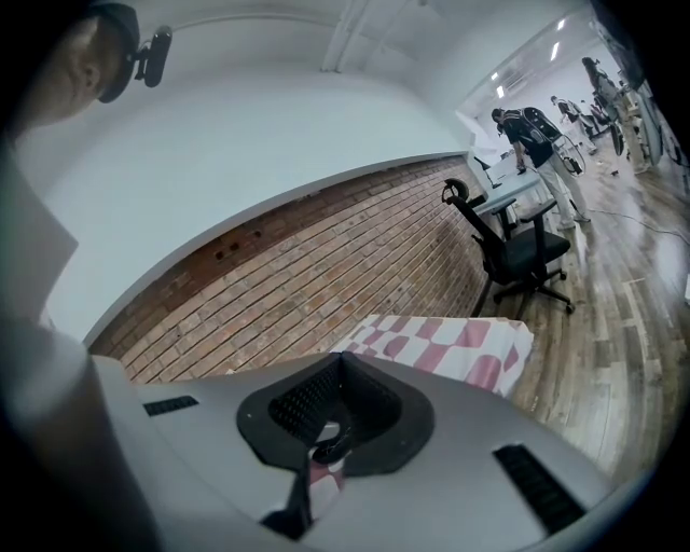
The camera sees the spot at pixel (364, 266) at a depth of eighty-four centimetres.
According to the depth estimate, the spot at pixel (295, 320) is sixty-seven centimetres from the camera.
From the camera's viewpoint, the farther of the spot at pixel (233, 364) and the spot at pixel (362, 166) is the spot at pixel (362, 166).
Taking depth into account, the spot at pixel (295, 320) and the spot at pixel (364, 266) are forty-three centimetres apart.
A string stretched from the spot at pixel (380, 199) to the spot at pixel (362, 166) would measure twenty-five centimetres.
